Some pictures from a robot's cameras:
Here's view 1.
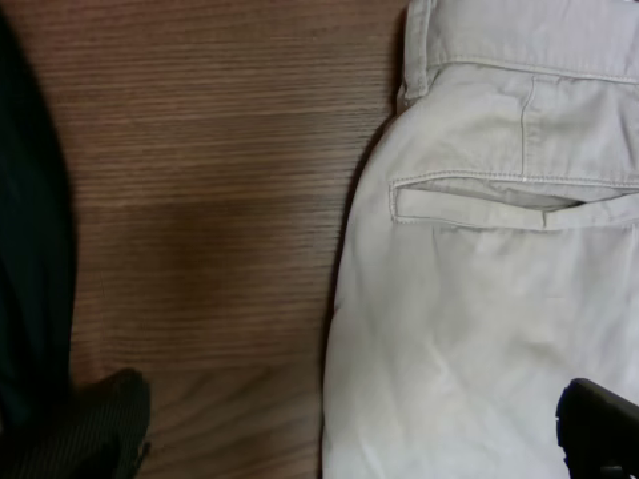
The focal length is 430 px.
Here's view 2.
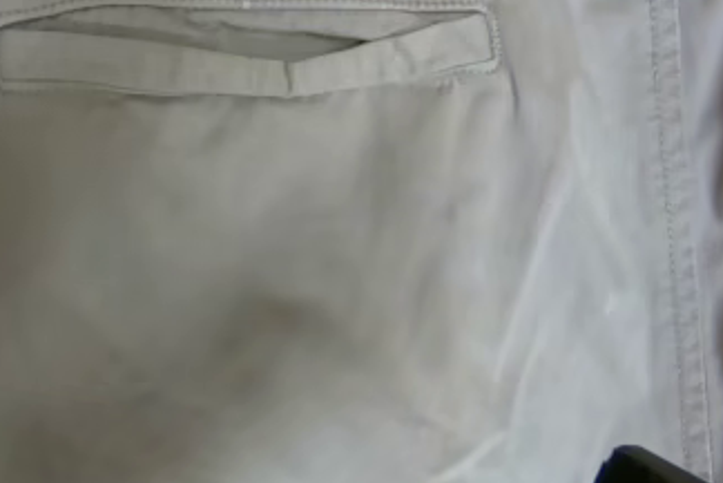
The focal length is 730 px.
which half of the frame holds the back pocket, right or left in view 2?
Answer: left
